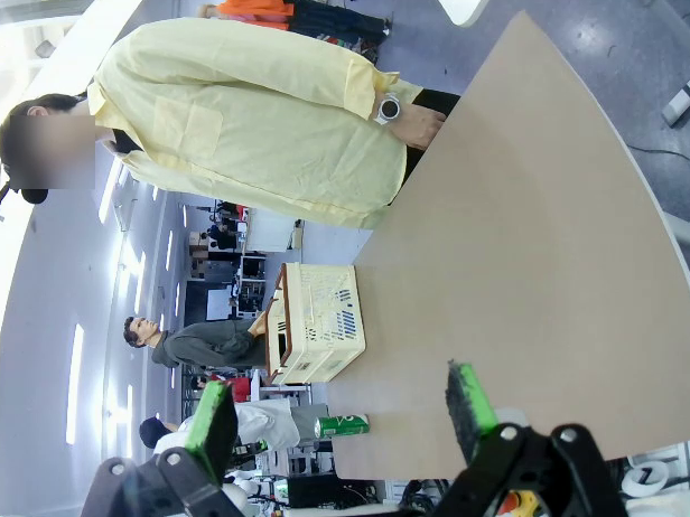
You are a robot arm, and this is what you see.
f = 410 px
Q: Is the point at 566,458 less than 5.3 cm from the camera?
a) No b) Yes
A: a)
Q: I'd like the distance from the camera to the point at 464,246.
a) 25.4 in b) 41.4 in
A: a)
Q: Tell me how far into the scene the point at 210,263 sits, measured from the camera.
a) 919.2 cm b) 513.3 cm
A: b)
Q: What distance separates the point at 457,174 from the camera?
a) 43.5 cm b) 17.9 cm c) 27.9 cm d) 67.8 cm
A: d)
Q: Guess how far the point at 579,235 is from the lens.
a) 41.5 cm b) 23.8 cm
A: a)
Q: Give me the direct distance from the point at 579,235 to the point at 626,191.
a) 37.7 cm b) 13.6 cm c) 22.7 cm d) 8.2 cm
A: d)
